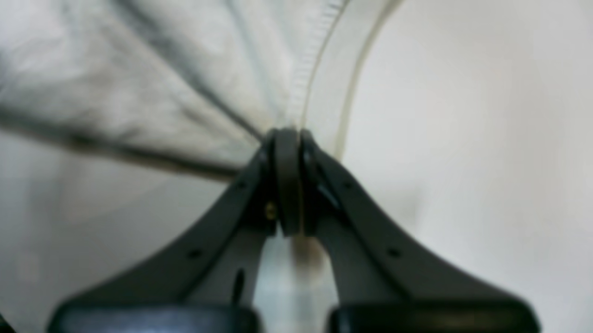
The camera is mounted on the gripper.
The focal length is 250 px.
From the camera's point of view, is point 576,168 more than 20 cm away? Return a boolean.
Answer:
false
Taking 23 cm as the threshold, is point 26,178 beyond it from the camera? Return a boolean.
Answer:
false
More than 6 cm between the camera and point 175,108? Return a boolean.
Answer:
true
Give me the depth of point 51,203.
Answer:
13.3 cm
